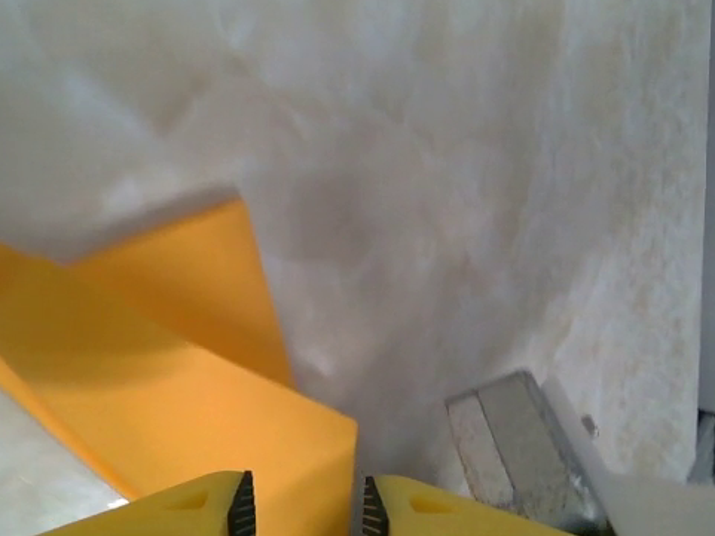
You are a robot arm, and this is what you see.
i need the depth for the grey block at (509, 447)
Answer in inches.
5.2 in
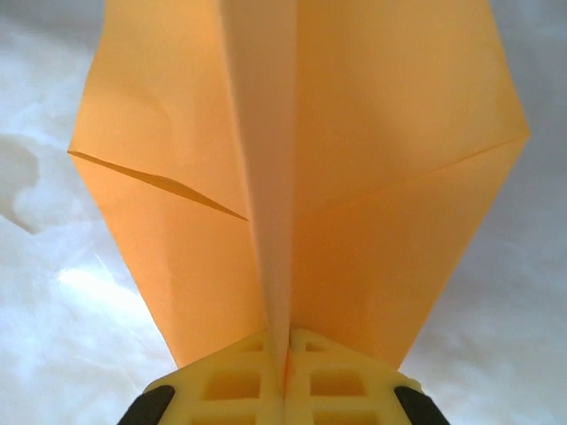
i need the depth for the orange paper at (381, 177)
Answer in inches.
3.9 in
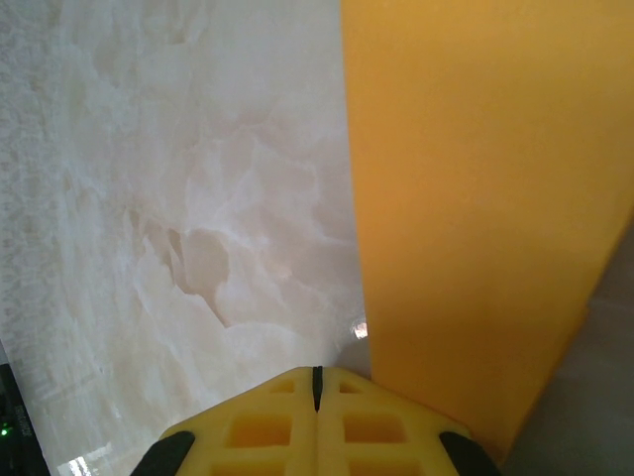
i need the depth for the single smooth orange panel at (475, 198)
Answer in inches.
2.6 in
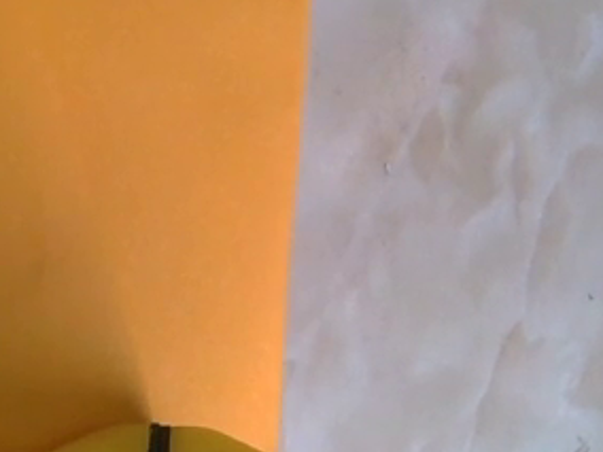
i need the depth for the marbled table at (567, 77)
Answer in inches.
5.9 in
